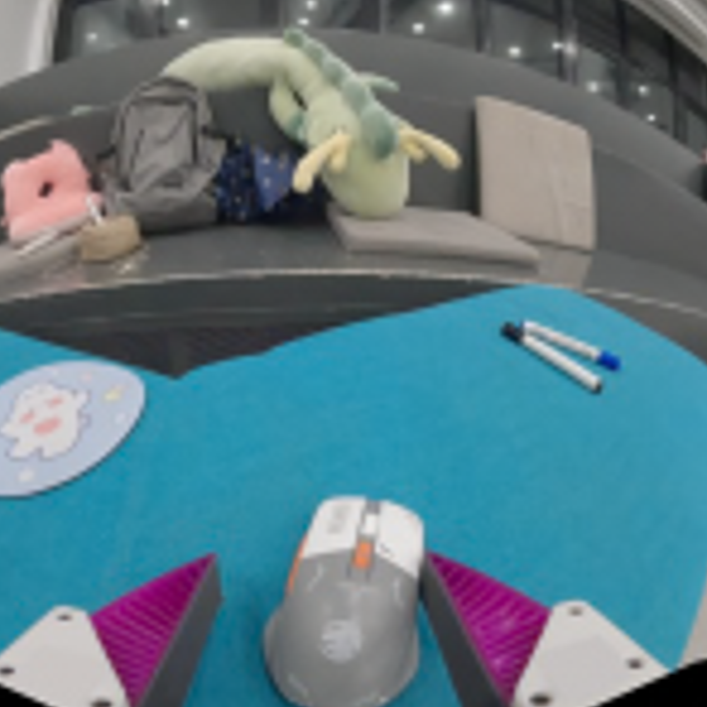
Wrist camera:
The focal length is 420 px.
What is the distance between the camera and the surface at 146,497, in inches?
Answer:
Roughly 9.5 in.
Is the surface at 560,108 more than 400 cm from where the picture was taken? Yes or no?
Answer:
no
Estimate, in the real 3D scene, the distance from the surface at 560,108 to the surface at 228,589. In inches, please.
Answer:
Approximately 91.9 in.
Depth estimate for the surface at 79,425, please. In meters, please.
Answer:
The camera is 0.293 m from the surface at 79,425.
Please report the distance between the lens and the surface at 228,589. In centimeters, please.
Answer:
That's 19.0 cm.
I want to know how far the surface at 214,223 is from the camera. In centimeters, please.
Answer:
107.3 cm, roughly.
